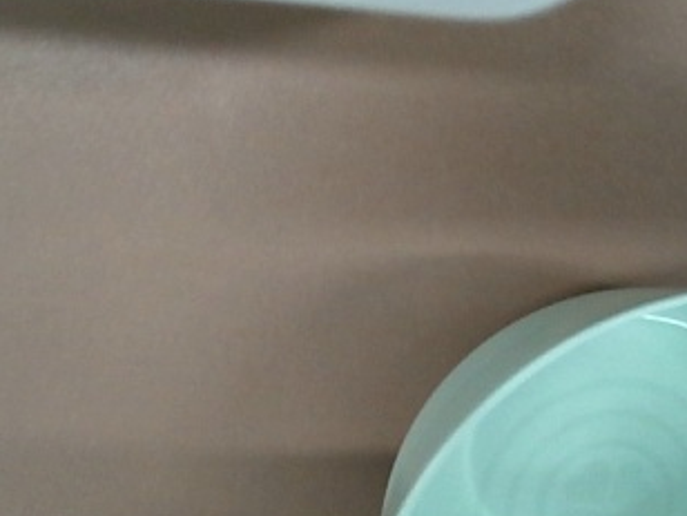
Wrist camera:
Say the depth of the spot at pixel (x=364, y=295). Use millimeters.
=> around 192 mm
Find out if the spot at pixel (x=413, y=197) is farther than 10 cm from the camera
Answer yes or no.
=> yes
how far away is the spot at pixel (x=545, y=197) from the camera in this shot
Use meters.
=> around 0.184 m
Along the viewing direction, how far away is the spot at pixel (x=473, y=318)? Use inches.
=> around 7.5 in
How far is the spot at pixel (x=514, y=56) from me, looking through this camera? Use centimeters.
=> around 17.8 cm
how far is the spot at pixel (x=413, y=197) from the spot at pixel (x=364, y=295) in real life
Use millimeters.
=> around 24 mm
